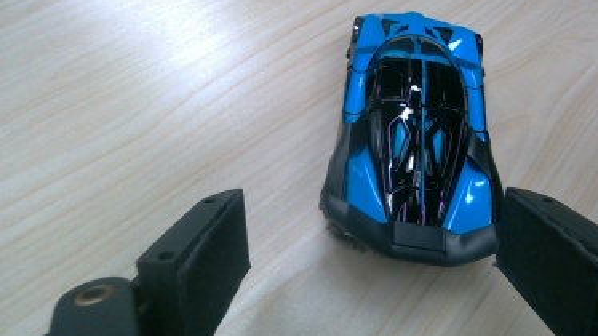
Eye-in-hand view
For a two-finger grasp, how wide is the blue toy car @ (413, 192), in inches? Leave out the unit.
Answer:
2.4
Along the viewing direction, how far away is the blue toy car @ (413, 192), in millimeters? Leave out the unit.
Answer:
125
